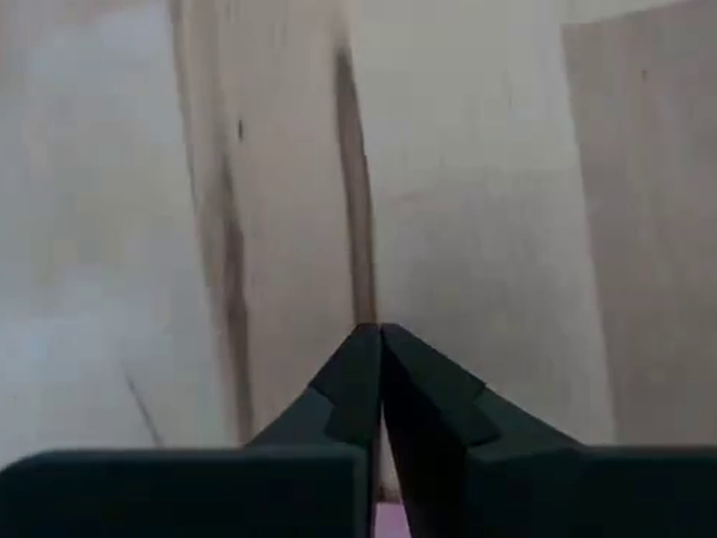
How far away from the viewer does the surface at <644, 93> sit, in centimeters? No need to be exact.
9
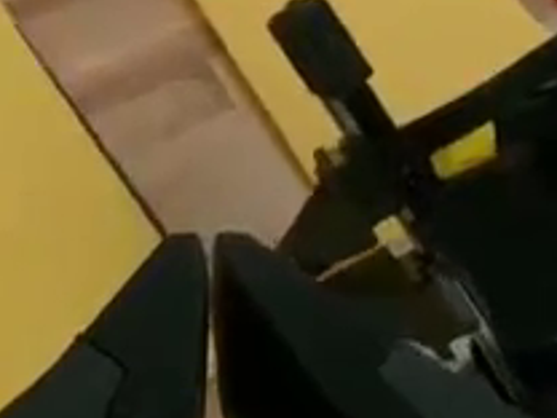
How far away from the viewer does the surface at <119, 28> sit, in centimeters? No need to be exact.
39
